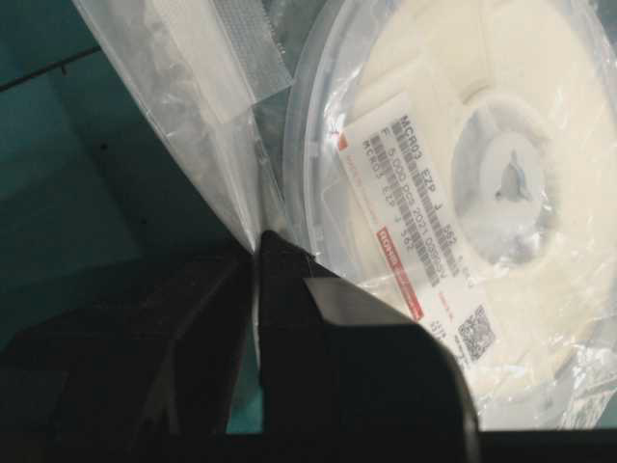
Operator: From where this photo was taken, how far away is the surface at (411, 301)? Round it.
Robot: about 19 cm
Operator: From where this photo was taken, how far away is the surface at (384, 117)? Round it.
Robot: about 18 cm
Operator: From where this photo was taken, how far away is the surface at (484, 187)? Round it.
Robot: about 20 cm
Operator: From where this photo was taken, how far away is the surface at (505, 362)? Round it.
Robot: about 20 cm
